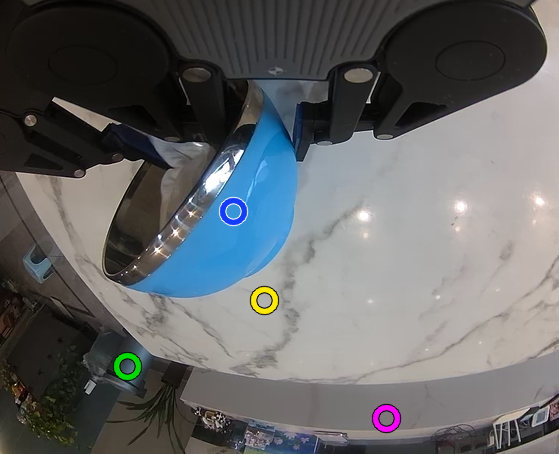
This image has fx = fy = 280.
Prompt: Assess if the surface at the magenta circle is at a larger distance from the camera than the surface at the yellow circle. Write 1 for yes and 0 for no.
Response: 1

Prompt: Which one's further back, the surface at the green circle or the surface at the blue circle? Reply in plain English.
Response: Farther: the surface at the green circle

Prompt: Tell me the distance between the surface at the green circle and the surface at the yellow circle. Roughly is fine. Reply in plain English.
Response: Roughly 1.60 m.

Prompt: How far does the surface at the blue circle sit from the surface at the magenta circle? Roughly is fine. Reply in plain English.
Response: It comes to 1.32 m.

